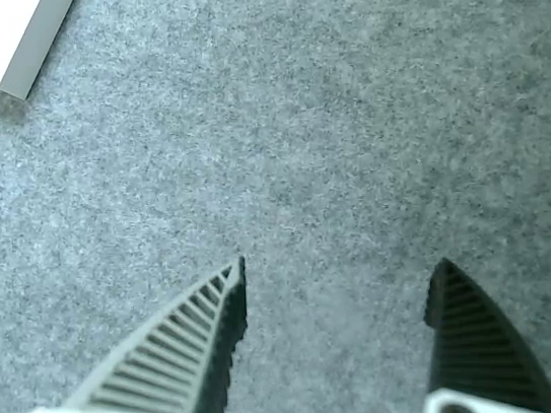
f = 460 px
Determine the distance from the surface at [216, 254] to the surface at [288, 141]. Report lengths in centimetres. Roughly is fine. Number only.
7
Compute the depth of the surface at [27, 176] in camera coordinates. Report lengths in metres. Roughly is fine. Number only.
0.26
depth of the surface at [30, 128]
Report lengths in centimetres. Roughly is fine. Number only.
26
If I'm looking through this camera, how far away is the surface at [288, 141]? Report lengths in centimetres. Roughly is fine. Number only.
23
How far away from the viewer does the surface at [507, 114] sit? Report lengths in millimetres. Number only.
216
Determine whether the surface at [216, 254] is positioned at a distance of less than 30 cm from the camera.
yes
